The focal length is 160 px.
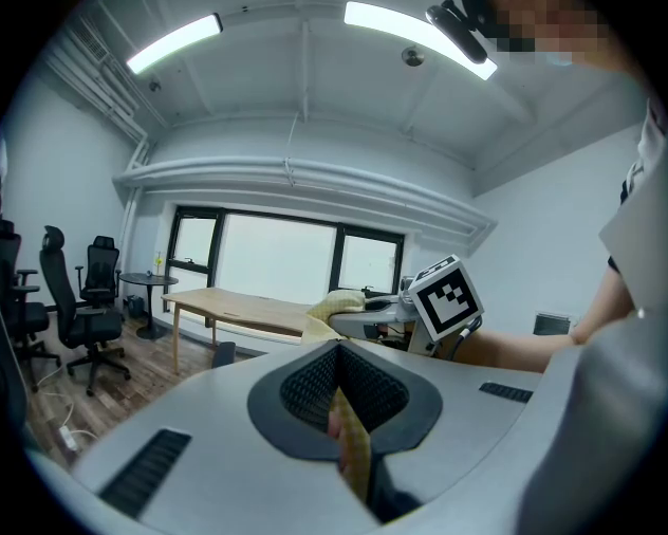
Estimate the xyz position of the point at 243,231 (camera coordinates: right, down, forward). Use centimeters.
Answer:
(-132.8, -53.4, 213.8)

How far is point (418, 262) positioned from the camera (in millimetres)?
2023

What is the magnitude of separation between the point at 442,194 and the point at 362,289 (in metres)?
1.821

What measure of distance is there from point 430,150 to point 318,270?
99.60 inches

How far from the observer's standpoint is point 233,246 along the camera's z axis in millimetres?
2127

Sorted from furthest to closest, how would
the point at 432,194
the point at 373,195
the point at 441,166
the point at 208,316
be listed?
the point at 441,166 > the point at 373,195 > the point at 432,194 > the point at 208,316

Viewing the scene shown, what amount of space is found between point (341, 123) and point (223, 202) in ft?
6.496

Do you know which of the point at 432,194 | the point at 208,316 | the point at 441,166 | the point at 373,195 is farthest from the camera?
the point at 441,166

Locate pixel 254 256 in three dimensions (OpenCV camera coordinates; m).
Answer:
(-1.142, -0.157, 2.148)

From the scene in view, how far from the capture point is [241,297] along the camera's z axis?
5.225 feet

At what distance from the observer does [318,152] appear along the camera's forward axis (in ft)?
5.781

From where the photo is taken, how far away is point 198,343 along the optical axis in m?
1.671

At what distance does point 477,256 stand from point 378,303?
266.4 centimetres

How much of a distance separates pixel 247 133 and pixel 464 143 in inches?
128.81

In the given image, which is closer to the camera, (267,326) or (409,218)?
(267,326)

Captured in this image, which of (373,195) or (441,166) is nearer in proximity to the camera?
(373,195)

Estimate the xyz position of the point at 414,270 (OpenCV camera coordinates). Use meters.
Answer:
(1.093, 0.038, 2.019)

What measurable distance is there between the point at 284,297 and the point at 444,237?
247.7 cm

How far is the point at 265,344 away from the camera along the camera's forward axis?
2133 mm

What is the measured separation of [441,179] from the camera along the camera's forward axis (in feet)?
6.261

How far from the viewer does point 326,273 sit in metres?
2.213

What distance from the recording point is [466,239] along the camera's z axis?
6.824 ft

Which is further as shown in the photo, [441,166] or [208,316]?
[441,166]
